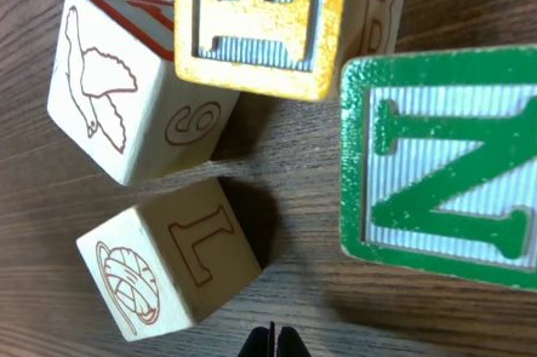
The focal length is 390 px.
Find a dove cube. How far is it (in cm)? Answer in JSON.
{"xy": [142, 117], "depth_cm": 7.6}
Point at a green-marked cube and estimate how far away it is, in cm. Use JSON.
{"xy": [470, 136], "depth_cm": 4.8}
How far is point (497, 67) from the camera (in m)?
0.04
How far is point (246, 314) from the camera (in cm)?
11.9
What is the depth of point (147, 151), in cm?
8.2
